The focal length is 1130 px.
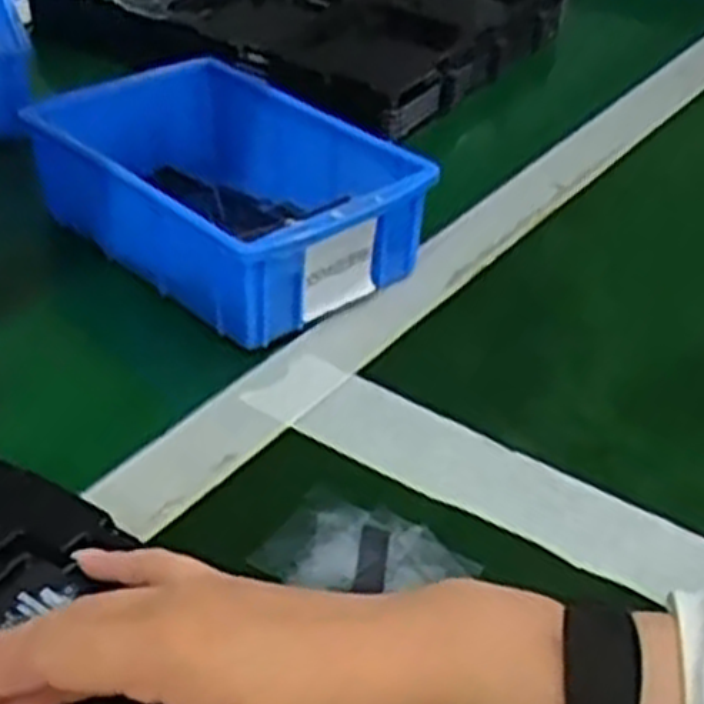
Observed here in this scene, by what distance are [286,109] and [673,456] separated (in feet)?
0.983

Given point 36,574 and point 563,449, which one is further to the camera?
point 563,449

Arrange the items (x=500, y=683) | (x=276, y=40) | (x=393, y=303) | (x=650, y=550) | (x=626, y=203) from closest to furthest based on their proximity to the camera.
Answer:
1. (x=500, y=683)
2. (x=650, y=550)
3. (x=393, y=303)
4. (x=626, y=203)
5. (x=276, y=40)

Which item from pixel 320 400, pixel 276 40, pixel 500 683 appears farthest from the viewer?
pixel 276 40

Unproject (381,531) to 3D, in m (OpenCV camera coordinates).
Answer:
(0.012, 0.075, 0.466)

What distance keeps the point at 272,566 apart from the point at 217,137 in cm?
32.6

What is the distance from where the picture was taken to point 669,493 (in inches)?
19.50

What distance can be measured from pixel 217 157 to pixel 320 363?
18.8 centimetres

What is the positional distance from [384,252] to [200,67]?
0.182 metres

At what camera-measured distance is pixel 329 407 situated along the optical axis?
20.88 inches

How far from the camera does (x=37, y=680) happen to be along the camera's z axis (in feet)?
1.096

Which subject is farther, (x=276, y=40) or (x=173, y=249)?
(x=276, y=40)

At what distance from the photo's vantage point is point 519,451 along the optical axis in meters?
0.516

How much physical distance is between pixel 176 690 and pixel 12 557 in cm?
12.9

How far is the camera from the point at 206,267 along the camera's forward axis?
553mm

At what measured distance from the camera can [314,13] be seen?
0.903 m

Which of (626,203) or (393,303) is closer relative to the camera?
(393,303)

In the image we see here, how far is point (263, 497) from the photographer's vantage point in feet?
1.575

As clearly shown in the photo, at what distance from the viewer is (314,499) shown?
1.578 feet

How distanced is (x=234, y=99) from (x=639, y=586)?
15.06 inches

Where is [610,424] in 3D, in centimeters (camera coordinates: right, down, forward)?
(12.3, 3.5, 53.4)

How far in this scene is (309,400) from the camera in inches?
20.99

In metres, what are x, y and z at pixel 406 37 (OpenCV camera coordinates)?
(0.041, -0.235, 0.878)
